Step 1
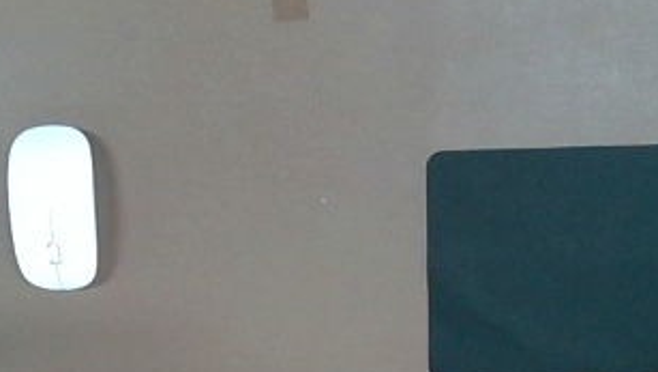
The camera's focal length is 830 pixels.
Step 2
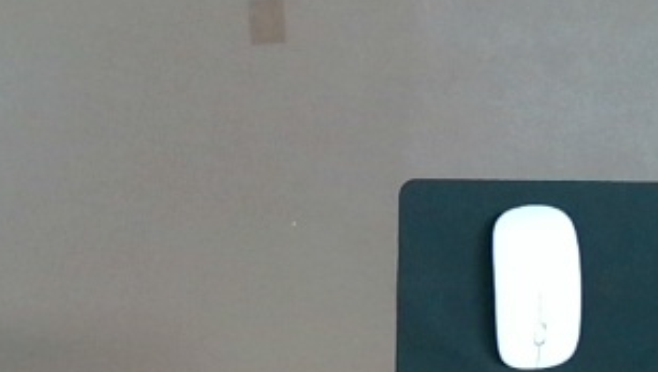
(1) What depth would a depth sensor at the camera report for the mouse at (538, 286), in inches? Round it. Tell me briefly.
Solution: Roughly 22 inches from the viewpoint.
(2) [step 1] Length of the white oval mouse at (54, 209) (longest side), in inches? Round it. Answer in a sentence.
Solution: It's 5 inches long.
